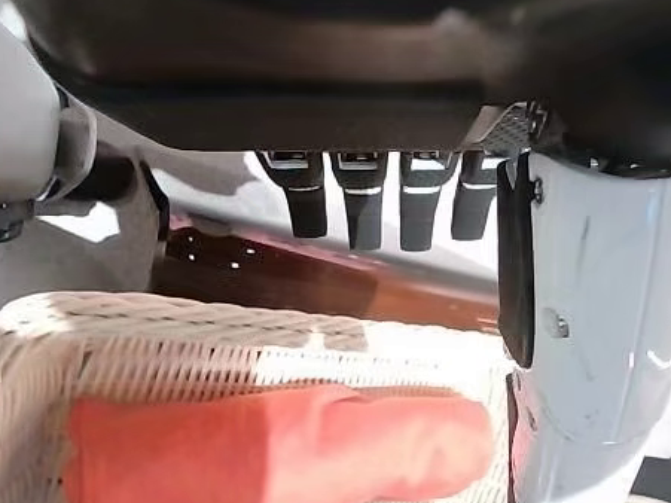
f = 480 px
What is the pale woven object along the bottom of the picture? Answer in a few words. A wicker basket
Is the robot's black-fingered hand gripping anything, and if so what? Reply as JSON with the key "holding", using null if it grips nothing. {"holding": null}
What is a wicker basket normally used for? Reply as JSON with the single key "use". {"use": "holding, storing or carrying things"}
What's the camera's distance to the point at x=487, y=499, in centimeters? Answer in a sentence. In camera coordinates, the point at x=487, y=499 has a depth of 32.8 cm.
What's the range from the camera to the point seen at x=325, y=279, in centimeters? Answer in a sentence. The distance from the camera to the point seen at x=325, y=279 comes out to 27.9 cm.
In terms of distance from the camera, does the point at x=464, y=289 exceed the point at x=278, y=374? Yes
